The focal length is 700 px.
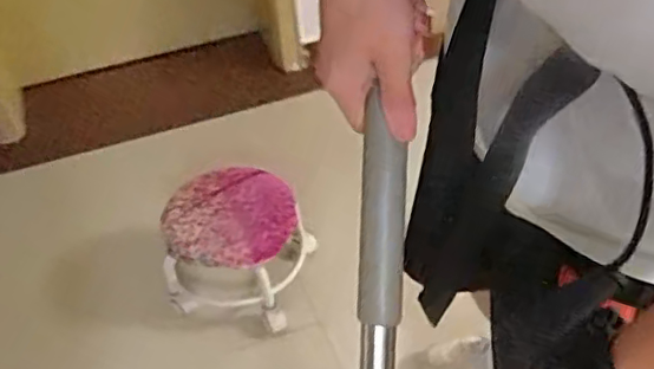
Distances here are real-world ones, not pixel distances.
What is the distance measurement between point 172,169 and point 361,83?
1.503 m

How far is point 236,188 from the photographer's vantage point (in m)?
1.401

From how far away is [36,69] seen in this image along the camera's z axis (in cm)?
182.5

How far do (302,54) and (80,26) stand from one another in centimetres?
59.8

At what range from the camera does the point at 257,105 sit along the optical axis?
1970 mm

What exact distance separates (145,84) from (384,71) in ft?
5.871

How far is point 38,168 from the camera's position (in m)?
1.834

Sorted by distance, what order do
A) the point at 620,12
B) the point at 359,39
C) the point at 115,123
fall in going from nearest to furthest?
the point at 620,12
the point at 359,39
the point at 115,123

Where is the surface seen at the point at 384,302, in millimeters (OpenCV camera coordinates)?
(39, 79, 470)

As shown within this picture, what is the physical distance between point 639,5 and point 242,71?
1895mm

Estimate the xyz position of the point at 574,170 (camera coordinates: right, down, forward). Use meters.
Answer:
(0.170, -0.009, 0.479)

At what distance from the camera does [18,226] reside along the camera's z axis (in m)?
1.708

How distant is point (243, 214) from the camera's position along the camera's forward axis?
135.2 centimetres

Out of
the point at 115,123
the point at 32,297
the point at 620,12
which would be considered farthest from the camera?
the point at 115,123

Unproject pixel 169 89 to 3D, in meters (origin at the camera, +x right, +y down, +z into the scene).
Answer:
(-0.484, -0.292, 2.135)

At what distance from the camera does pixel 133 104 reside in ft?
6.863

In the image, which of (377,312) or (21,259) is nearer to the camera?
(377,312)

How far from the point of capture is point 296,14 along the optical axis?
6.025ft

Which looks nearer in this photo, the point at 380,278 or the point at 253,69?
the point at 380,278

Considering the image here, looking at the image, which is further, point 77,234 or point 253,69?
point 253,69

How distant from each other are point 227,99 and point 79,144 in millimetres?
447

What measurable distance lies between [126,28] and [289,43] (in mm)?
460

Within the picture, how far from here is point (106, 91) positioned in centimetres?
201.9
